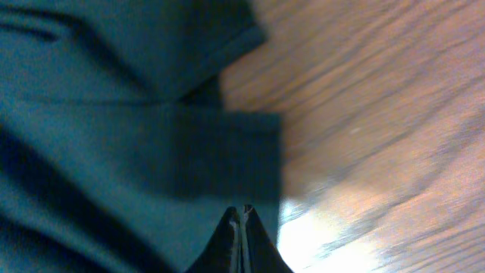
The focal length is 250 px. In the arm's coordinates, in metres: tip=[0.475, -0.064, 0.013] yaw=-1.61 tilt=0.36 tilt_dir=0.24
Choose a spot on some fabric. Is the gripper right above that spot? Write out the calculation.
Fabric: pixel (130, 162)
Spot straight below the gripper: (244, 205)
Error right in the picture: about -0.055 m
Error up in the picture: about 0.020 m
Picture right, in the arm's axes = (cos(yaw), sin(yaw)) = (cos(-1.61), sin(-1.61)) = (-0.039, -0.999)
Picture up, in the arm's axes = (-sin(yaw), cos(yaw)) = (0.999, -0.039)
Move = error right * picture right + error up * picture up = -0.055 * (-0.039, -0.999) + 0.020 * (0.999, -0.039) = (0.022, 0.054) m
Goal = tip + move = (0.475, -0.064) + (0.022, 0.054) = (0.497, -0.010) m
Length of the move = sqrt(0.022^2 + 0.054^2) = 0.058 m
Lined up (within 0.02 m)? 0.058 >= 0.02, so no
